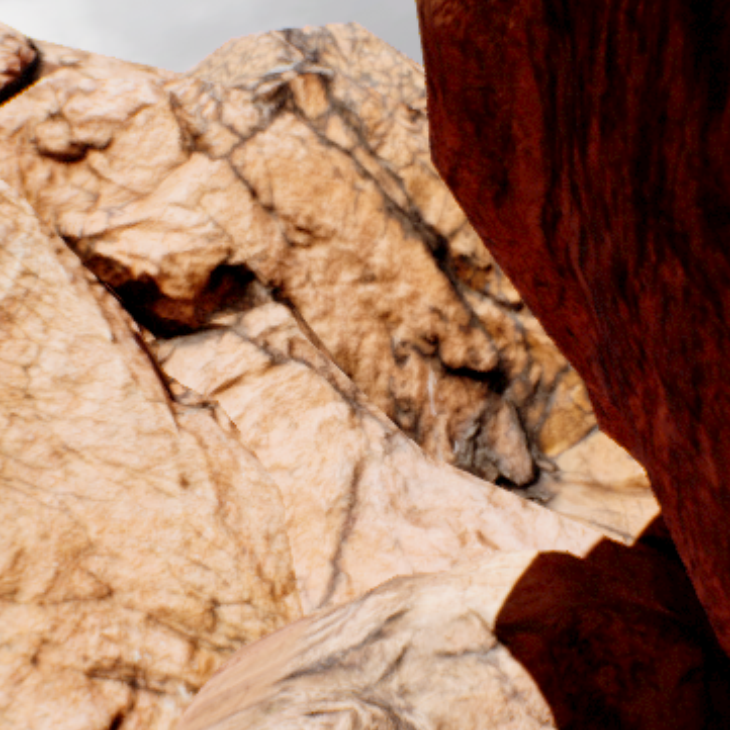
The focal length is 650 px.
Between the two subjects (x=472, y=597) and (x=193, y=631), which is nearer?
(x=472, y=597)

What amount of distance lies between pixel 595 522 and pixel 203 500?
45.7 ft

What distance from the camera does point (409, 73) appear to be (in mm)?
27729

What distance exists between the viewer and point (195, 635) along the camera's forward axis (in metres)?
12.3

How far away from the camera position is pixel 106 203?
66.5 ft

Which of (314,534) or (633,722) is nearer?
(633,722)

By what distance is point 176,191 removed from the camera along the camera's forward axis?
20195 millimetres

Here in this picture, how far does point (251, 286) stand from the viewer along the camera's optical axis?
19.7 metres

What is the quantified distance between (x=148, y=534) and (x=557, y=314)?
11013 mm

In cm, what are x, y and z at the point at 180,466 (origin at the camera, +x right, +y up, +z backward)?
(-407, -224, -1454)

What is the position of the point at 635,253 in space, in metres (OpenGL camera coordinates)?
(1.19, 0.49, -2.80)

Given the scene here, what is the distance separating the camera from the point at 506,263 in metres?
4.71

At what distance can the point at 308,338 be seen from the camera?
19.2 meters

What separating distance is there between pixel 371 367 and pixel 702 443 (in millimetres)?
18572

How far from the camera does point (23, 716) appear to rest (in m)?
9.73

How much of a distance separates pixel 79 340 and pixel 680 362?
15.8m

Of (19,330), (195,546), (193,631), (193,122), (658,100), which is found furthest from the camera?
(193,122)

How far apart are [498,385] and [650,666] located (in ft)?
50.7

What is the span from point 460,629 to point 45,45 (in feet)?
90.6

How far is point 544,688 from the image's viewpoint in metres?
8.66

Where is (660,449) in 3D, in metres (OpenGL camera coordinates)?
(1.70, -0.49, -3.67)

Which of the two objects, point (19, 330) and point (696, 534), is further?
point (19, 330)

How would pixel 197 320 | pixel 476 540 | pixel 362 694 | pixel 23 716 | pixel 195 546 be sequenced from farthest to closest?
pixel 197 320
pixel 476 540
pixel 195 546
pixel 23 716
pixel 362 694
